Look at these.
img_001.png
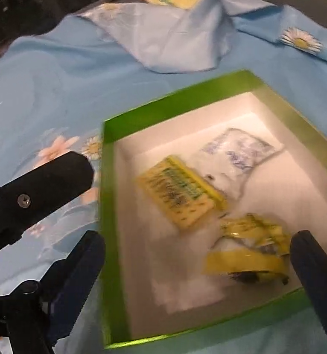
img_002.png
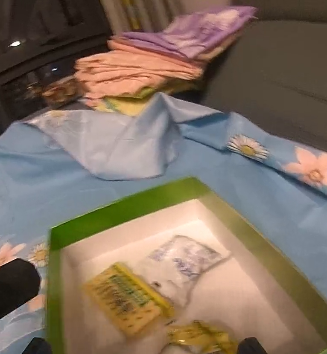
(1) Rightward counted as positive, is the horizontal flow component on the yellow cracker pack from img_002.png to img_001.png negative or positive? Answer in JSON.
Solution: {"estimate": "positive"}
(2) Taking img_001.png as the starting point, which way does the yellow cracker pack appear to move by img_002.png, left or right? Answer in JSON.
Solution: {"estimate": "left"}
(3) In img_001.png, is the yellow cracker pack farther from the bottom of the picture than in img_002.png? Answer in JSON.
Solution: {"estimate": "yes"}
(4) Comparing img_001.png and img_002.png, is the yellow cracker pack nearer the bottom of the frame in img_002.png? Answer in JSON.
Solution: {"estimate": "yes"}
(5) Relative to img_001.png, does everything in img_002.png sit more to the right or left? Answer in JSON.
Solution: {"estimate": "left"}
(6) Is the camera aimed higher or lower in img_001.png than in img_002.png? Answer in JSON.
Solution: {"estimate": "lower"}
